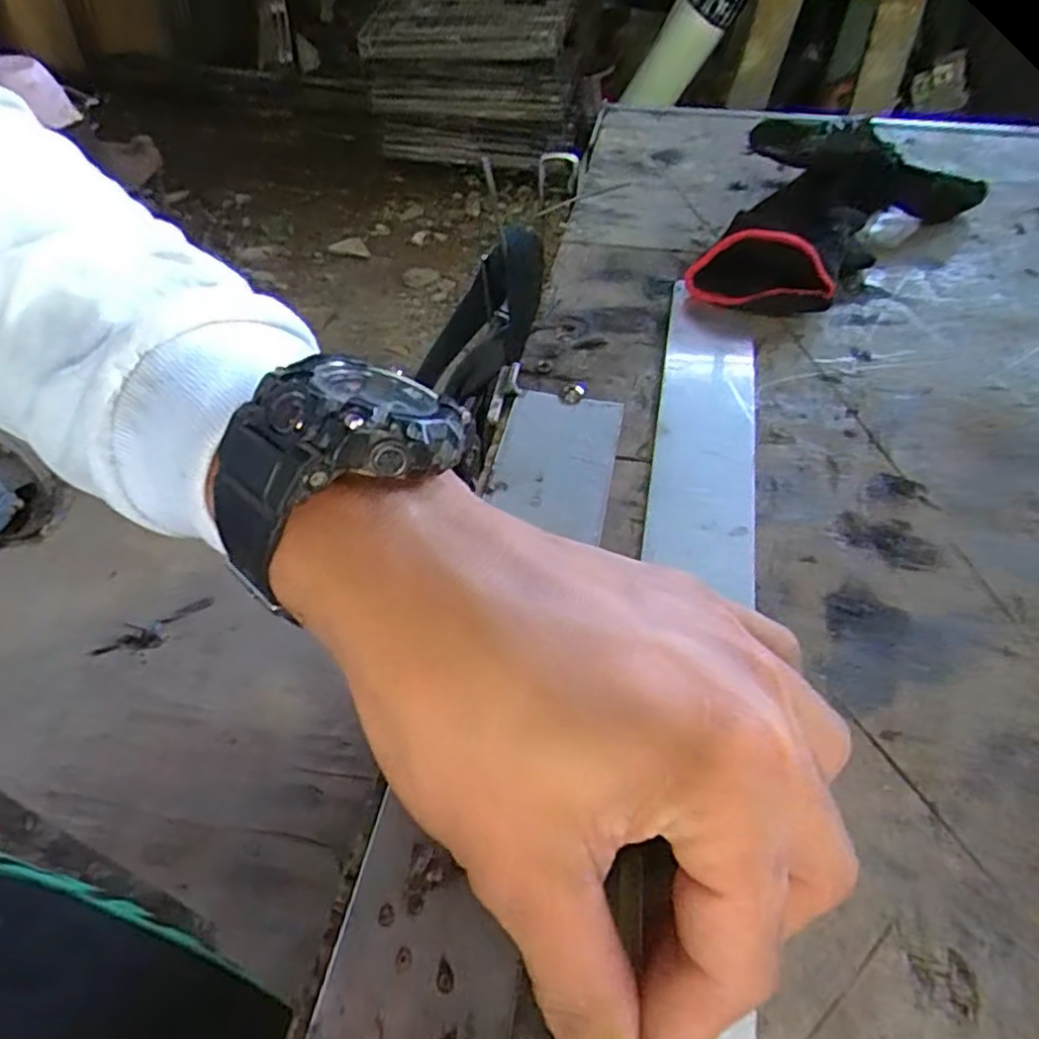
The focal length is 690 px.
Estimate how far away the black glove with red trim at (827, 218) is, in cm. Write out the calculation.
Endpoints: (684, 285), (987, 188)
Physical size ≈ 17.3 cm
Size in the image = sqrt((987 - 684)^2 + (285 - 188)^2) = 318 px
Distance = focal length * physical size / size in the image = 690 * 17.3 / 318 = 37.5 cm
